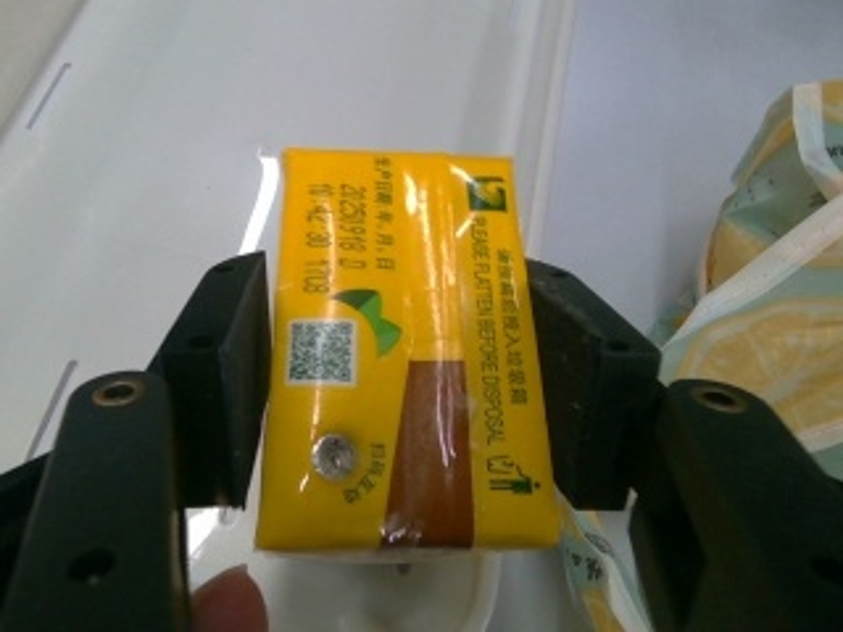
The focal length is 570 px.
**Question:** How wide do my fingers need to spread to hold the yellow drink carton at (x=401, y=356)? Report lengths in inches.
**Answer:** 1.7 inches

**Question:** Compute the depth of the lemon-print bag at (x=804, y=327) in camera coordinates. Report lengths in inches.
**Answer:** 5.2 inches

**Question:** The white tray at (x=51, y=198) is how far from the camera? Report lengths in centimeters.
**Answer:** 21.1 centimeters

